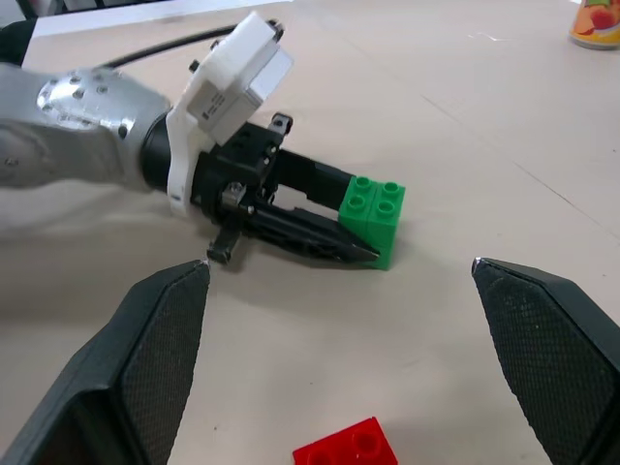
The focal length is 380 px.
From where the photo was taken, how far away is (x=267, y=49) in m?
0.163

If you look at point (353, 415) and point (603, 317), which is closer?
point (603, 317)

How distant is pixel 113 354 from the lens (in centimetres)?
6.0

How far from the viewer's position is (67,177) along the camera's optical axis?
0.221m

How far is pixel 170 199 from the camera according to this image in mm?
206

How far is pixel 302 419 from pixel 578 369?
120 mm

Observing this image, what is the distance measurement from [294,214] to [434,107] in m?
0.216

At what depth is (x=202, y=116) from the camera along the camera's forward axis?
0.570ft

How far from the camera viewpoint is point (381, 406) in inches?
6.30

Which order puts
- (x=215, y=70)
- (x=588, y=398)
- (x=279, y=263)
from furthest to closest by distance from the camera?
1. (x=279, y=263)
2. (x=215, y=70)
3. (x=588, y=398)

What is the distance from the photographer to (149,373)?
0.211ft

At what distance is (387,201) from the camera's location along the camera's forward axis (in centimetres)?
21.0

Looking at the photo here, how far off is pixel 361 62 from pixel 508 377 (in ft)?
1.370

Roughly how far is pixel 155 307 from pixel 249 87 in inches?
4.66

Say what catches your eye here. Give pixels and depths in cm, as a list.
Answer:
- green cube [373,218]: 20.7 cm
- red cube [345,448]: 12.4 cm

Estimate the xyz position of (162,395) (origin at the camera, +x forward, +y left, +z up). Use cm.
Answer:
(6.9, 2.6, -3.0)

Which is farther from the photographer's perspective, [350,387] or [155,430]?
[350,387]

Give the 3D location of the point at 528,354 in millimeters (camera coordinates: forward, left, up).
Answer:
(78, -46, -25)
